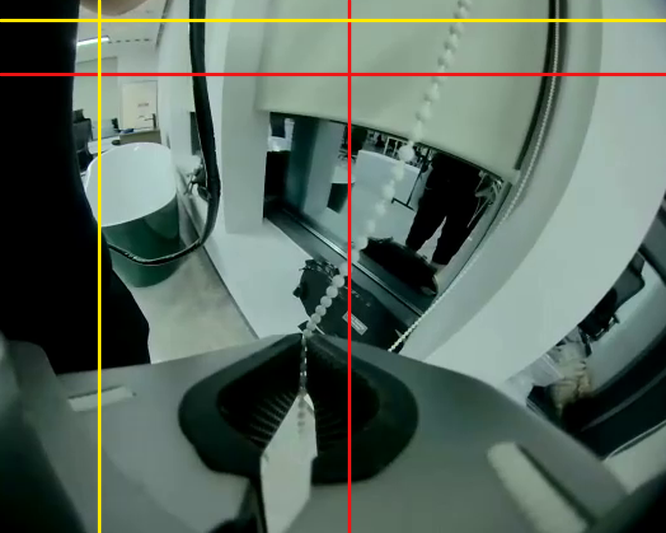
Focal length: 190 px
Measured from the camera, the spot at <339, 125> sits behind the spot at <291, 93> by 36 cm.
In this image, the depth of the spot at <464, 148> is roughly 25 cm.
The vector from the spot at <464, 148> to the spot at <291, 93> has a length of 44 cm.
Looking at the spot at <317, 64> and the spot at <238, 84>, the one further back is the spot at <238, 84>.
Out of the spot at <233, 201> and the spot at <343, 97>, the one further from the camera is the spot at <233, 201>.
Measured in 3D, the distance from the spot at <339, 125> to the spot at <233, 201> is 59 cm.
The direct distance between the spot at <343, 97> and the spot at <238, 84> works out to 37 cm.
